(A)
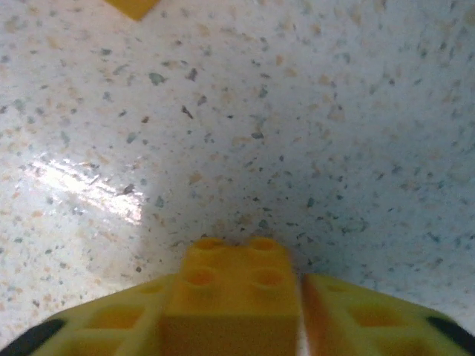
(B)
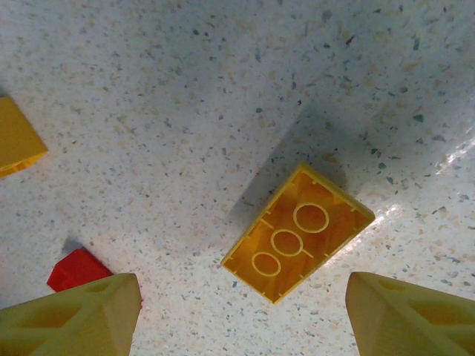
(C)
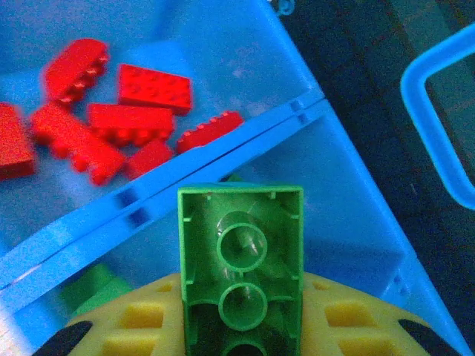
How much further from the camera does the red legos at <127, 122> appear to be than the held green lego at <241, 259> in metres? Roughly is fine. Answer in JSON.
{"estimate_m": 0.14}
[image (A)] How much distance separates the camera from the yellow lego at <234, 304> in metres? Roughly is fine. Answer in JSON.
{"estimate_m": 0.07}
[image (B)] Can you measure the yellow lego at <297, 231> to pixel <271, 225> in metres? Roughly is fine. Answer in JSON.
{"estimate_m": 0.01}
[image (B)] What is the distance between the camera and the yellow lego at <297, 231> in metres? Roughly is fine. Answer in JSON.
{"estimate_m": 0.11}
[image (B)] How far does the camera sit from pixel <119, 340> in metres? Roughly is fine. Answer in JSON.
{"estimate_m": 0.08}
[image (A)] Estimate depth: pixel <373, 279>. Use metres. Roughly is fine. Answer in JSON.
{"estimate_m": 0.10}
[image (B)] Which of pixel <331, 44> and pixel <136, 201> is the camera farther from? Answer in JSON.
{"estimate": "pixel <136, 201>"}
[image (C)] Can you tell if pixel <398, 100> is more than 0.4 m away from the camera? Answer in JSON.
{"estimate": false}
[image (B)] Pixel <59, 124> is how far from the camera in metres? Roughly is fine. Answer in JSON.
{"estimate_m": 0.17}
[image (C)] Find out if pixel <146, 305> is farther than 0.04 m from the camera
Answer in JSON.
{"estimate": true}
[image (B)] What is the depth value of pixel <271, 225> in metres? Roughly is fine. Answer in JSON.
{"estimate_m": 0.12}
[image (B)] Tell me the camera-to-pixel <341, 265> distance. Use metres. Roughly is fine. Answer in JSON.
{"estimate_m": 0.14}
